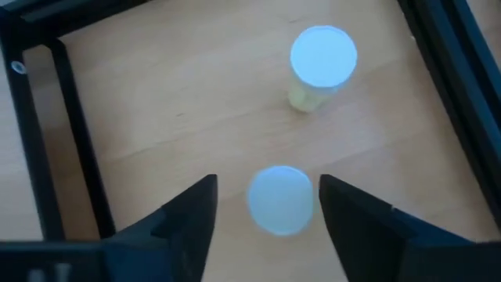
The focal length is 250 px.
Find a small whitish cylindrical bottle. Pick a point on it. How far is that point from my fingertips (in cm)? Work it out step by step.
Where the fingertips would meet: pixel (274, 180), depth ≈ 10.9 cm
Small whitish cylindrical bottle: pixel (324, 55), depth ≈ 10.1 cm
Forward = object depth − fingertip depth = 10.1 − 10.9 = -0.8 cm
Right of the fingertips ≈ 1.9 cm
Down from the fingertips ≈ -5.1 cm
Total distance = √(forward² + right² + down²) = √((-0.8)² + 1.9² + (-5.1)²) = 5.5 cm
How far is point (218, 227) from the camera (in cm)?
16.0
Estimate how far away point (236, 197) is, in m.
0.160
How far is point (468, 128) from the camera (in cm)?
14.1
